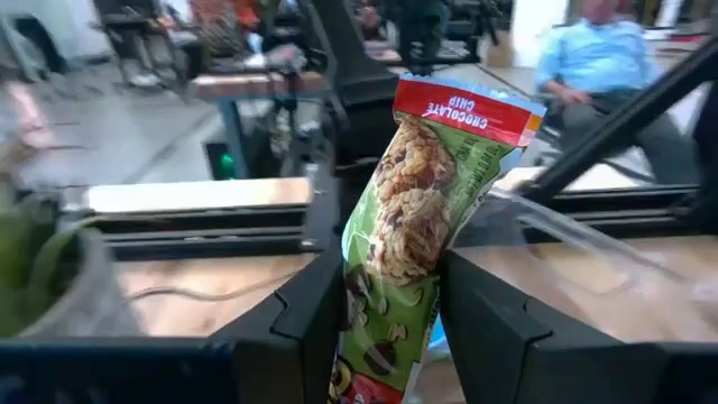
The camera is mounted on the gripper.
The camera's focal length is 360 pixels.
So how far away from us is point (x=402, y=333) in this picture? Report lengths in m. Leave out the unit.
0.087

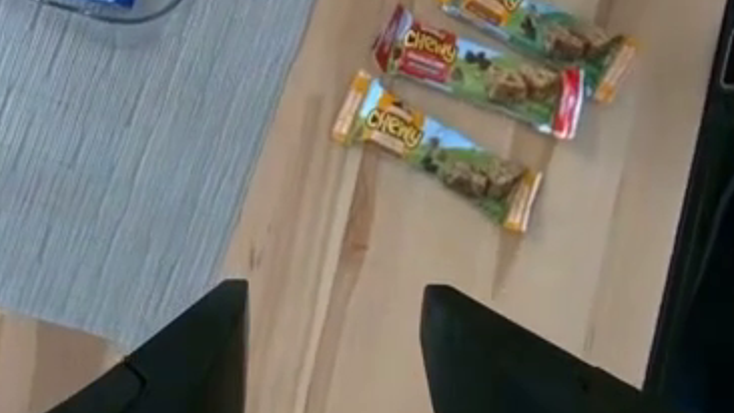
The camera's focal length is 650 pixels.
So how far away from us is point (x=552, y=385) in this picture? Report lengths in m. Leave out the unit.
0.074

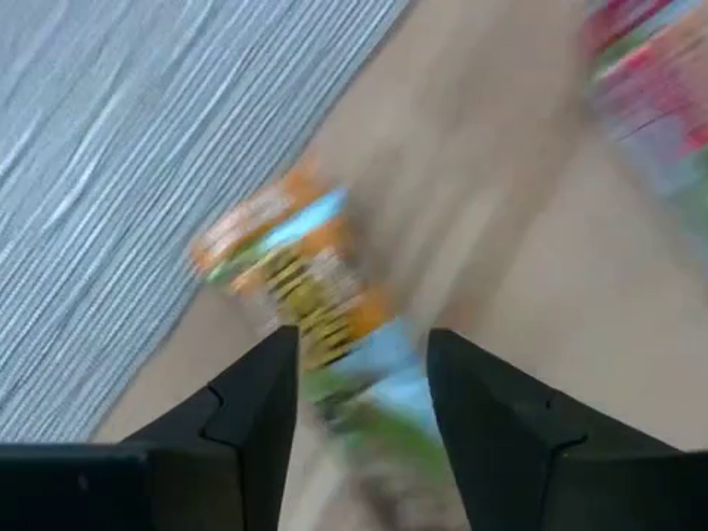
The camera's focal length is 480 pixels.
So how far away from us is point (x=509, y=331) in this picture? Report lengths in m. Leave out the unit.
0.140

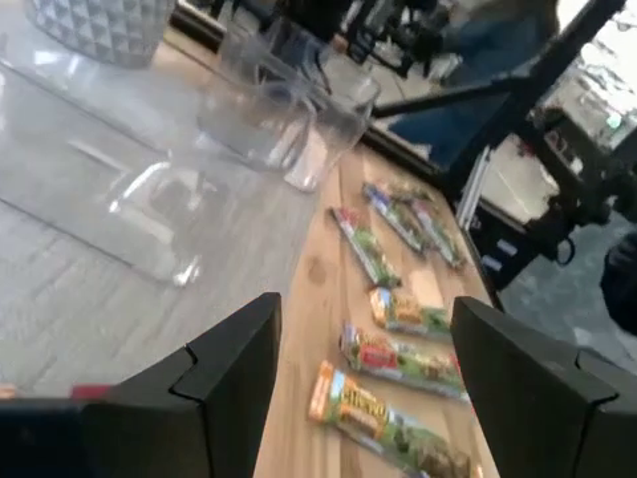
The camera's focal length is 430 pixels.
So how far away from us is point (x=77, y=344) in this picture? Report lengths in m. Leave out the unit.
0.217

